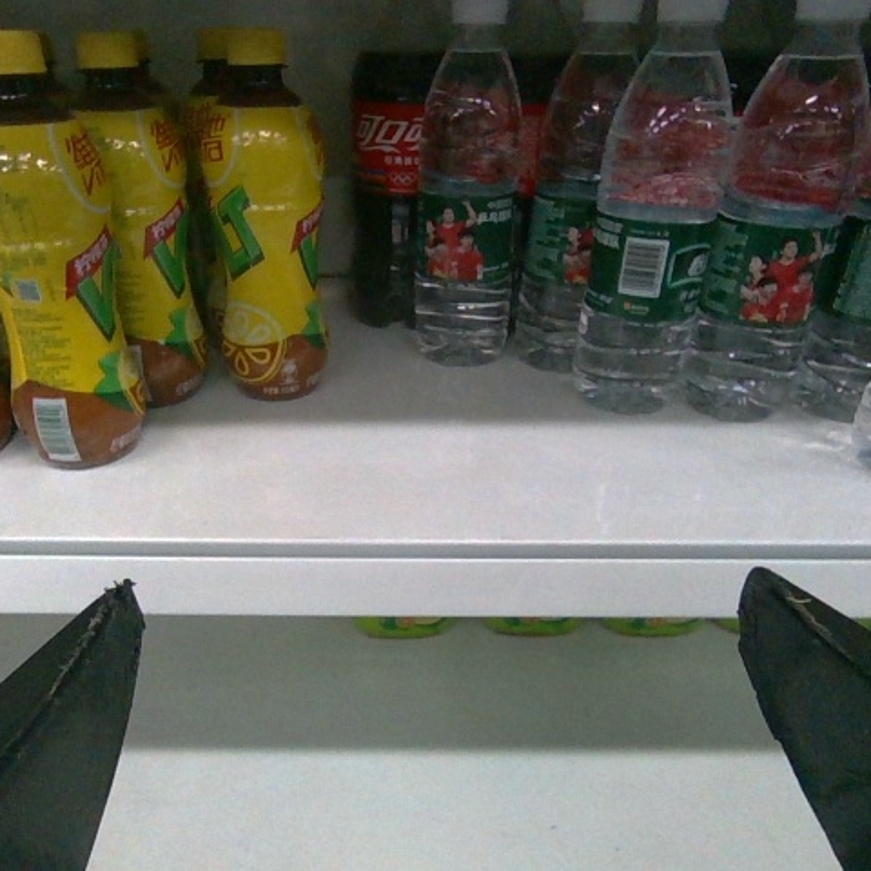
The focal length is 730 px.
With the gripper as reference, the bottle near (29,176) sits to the left.
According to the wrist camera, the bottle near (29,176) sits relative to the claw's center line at 1.4 cm up.
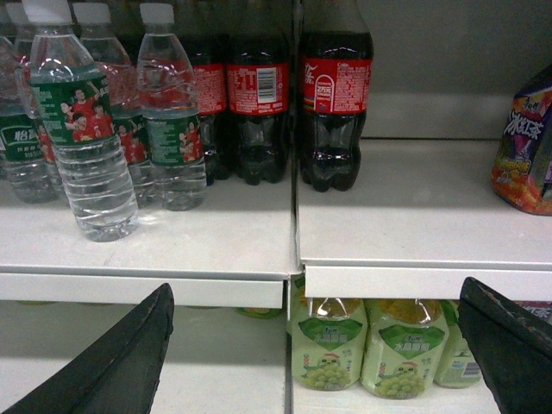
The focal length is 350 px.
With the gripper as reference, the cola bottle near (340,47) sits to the right.
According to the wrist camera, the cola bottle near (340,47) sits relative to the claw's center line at 4.1 cm up.
